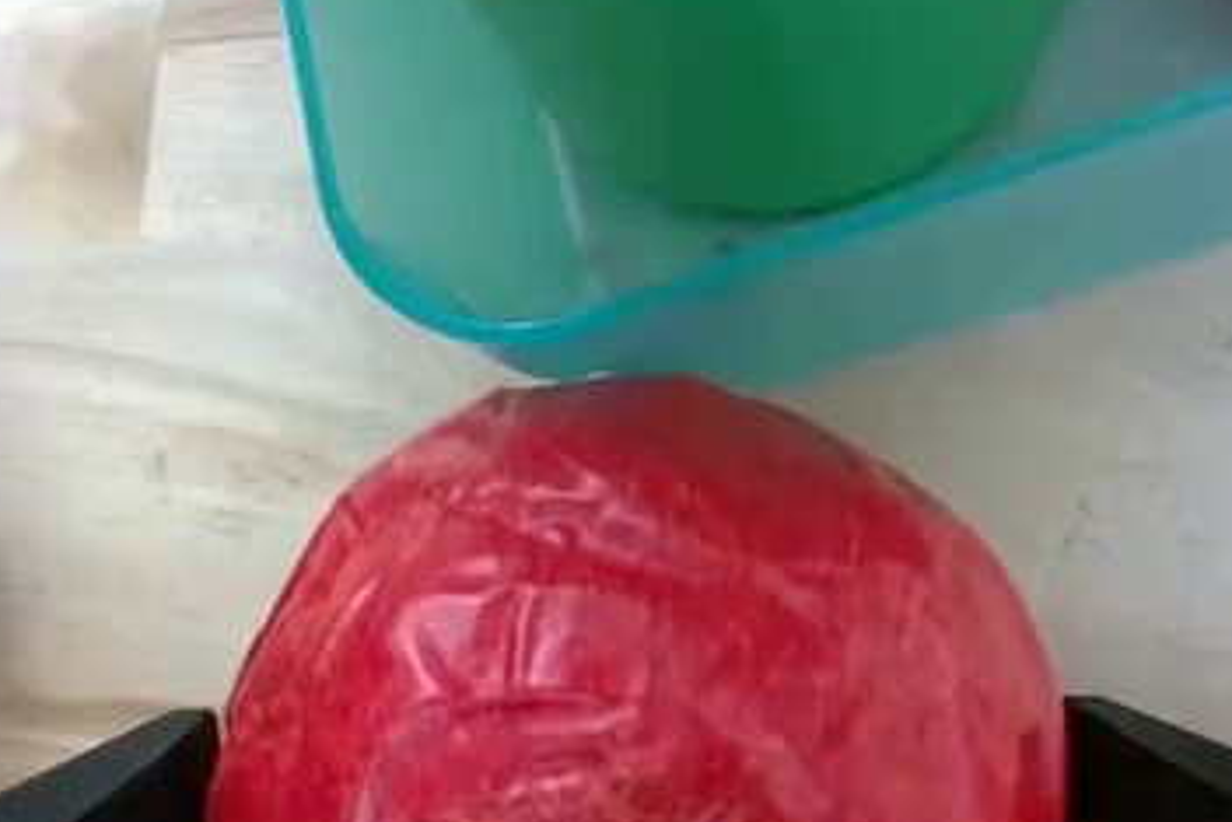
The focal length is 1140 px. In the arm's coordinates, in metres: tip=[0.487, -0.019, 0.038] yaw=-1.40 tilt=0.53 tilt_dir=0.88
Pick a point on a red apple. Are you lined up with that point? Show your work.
Red apple: pixel (631, 792)
Where the gripper would land: (663, 772)
Error right in the picture ≈ 0.009 m (measured in the arm's xy plane; from this camera angle, the point appears left of the landing spot)
Error up in the picture ≈ 0.003 m
Picture right, in the arm's axes = (cos(yaw), sin(yaw)) = (cos(-1.40), sin(-1.40)) = (0.170, -0.985)
Picture up, in the arm's axes = (-sin(yaw), cos(yaw)) = (0.985, 0.170)
Move = error right × picture right + error up × picture up = 0.009 × (0.170, -0.985) + 0.003 × (0.985, 0.170) = (0.004, -0.008) m
Goal = tip + move = (0.487, -0.019) + (0.004, -0.008) = (0.491, -0.027) m
Distance to move = √(0.004² + (-0.008)²) = 0.009 m
Lined up (within 0.02 m)? 0.009 < 0.02, so yes
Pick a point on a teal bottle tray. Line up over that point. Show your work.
Teal bottle tray: pixel (911, 211)
Where the gripper would land: (663, 772)
Error right in the picture ≈ 0.025 m
Error up in the picture ≈ 0.043 m
Picture right, in the arm's axes = (cos(yaw), sin(yaw)) = (cos(-1.40), sin(-1.40)) = (0.170, -0.985)
Picture up, in the arm's axes = (-sin(yaw), cos(yaw)) = (0.985, 0.170)
Move = error right × picture right + error up × picture up = 0.025 × (0.170, -0.985) + 0.043 × (0.985, 0.170) = (0.047, -0.017) m
Goal = tip + move = (0.487, -0.019) + (0.047, -0.017) = (0.534, -0.036) m
Distance to move = √(0.047² + (-0.017)²) = 0.050 m
Already lined up (within 0.02 m)? 0.050 ≥ 0.02, so no
